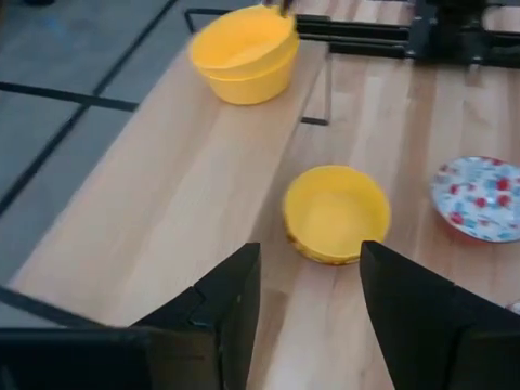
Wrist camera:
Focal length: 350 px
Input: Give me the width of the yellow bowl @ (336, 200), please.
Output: ~12.0 cm
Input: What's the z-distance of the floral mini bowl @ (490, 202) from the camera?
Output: ~44.5 cm
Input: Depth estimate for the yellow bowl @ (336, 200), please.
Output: ~45.0 cm
